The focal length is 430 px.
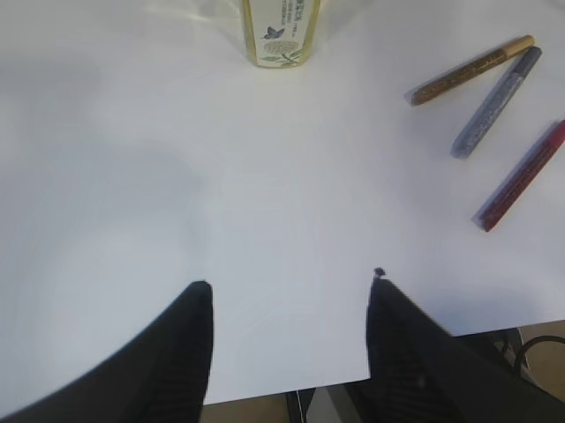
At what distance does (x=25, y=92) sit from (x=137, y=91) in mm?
100

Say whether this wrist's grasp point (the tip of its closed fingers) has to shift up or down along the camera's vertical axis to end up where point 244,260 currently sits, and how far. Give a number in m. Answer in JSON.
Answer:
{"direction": "down", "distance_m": 0.025}

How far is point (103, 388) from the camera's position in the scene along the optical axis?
7.1cm

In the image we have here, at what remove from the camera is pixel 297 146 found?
0.403 metres

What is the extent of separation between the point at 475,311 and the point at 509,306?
3.2 centimetres

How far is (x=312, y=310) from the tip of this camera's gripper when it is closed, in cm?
27.9

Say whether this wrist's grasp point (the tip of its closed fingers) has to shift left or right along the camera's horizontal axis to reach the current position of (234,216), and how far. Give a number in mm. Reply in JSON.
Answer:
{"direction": "left", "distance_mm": 47}

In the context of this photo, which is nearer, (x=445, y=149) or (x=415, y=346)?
(x=415, y=346)

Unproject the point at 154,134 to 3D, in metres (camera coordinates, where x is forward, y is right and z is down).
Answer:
(0.399, -0.118, -0.058)

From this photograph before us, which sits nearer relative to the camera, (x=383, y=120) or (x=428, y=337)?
(x=428, y=337)

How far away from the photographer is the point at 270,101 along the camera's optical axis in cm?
40.6

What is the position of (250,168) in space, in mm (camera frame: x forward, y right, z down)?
(399, -30, -26)

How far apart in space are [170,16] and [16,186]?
8.22 inches

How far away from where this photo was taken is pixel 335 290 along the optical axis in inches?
15.42

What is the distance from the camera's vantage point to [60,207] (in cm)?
38.9

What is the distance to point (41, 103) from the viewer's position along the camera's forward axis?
1.306 feet

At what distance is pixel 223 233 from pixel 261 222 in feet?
0.117

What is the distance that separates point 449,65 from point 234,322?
312 millimetres

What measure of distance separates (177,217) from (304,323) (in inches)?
5.86

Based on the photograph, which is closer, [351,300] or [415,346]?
[415,346]

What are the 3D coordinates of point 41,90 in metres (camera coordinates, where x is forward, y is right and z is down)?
(0.399, -0.221, -0.098)

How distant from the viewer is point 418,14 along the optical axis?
420 mm

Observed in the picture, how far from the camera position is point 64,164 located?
39.3 cm

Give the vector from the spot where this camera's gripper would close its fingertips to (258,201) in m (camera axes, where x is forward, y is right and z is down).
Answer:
(0.276, -0.025, -0.028)

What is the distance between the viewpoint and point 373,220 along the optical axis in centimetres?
39.9
